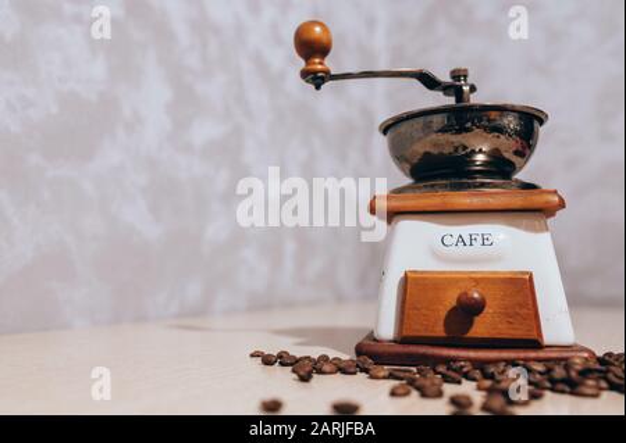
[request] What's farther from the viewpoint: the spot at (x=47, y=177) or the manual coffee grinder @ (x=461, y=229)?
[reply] the spot at (x=47, y=177)
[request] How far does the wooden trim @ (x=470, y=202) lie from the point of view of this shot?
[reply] 19.4 inches
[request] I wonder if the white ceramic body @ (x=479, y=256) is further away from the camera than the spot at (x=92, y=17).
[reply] no
